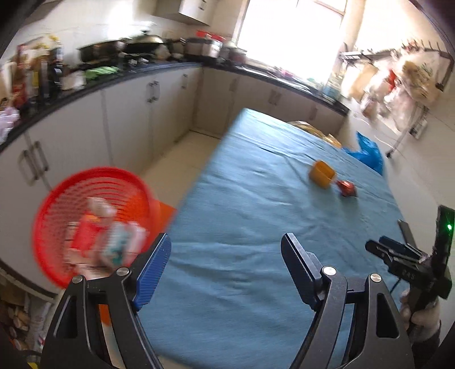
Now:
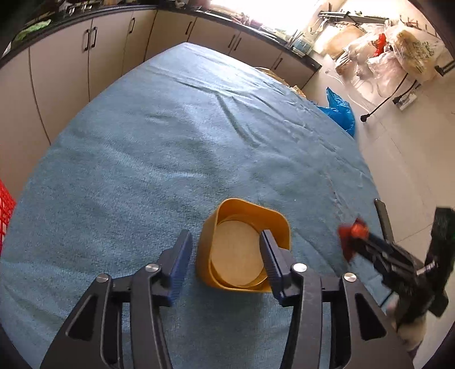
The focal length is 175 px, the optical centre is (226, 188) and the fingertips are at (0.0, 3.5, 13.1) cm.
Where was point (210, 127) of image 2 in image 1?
[287, 178]
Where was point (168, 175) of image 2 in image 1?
[275, 203]
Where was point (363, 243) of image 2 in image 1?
[374, 244]
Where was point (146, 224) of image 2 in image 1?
[270, 224]
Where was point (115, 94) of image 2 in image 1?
[227, 156]
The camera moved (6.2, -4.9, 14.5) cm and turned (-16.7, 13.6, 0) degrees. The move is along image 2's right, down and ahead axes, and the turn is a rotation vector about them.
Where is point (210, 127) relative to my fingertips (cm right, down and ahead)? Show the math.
Same point in image 1: (287, 178)
Lens distortion: too large to triangulate
Depth: about 19.9 cm
Right of the camera: about -1.9 cm
Down from the camera: about -7.4 cm
From the fingertips = (right, down, depth) - fingertips = (-1.9, -7.4, 19.9) - (0.0, 3.5, 13.1) = (-1.9, -10.9, 6.8) cm
Would closing now pinch that exact spot? no
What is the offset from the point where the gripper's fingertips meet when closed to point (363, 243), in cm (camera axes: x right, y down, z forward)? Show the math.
Same point in image 1: (374, 244)
Lens distortion: too large to triangulate
Depth: about 15.1 cm
Right of the camera: about 16.2 cm
Down from the camera: about 6.5 cm
From the fingertips = (right, down, depth) - fingertips = (16.2, 6.5, 15.1) - (0.0, 3.5, 13.1) = (16.2, 3.0, 2.0) cm
Would closing now pinch that exact spot? no
